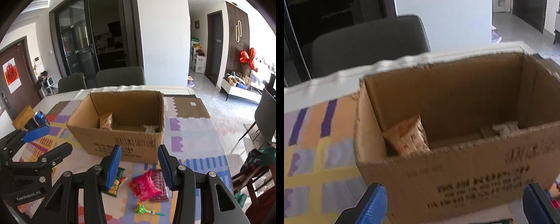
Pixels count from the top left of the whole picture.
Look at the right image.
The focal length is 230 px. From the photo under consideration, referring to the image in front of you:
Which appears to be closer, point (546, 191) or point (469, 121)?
point (546, 191)

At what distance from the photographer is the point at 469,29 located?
4.597ft

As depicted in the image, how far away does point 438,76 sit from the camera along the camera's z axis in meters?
0.306

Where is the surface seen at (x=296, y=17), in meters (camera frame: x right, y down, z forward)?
(-1.858, -1.373, 2.816)

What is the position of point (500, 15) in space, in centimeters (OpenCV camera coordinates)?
(114.4, -150.1, 316.2)

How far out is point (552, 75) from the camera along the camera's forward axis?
247mm

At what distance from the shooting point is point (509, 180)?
23.6cm

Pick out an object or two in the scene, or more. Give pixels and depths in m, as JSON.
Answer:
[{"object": "box", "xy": [468, 148], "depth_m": 0.188}]

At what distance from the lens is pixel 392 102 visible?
0.323 m

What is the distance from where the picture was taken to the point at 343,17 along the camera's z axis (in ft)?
9.723

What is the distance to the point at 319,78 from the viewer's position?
0.669 metres

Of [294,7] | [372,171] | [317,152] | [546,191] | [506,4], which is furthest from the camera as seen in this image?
[506,4]

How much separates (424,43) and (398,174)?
0.557 meters

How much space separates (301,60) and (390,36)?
111.0 cm

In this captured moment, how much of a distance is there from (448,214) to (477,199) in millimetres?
45

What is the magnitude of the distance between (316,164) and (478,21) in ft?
4.300

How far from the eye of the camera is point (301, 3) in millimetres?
2711

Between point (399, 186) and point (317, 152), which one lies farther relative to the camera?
point (317, 152)
